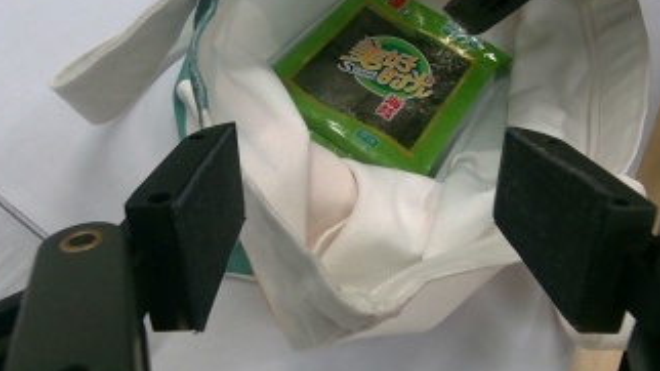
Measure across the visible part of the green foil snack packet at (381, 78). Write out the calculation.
True size ≈ 10.9 cm
Edges: (310, 30), (458, 130)
Size in the image = sqrt((458 - 310)^2 + (130 - 30)^2) = 179 px
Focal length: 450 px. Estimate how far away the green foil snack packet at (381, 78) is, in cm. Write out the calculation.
Distance = focal length * true size / size in the image = 450 * 10.9 / 179 = 27.4 cm
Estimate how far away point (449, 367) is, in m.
0.213
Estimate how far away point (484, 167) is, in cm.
23.7
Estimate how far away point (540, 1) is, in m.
0.290
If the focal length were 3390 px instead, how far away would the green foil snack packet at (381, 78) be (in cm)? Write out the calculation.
Distance = focal length * true size / size in the image = 3390 * 10.9 / 179 = 206.4 cm
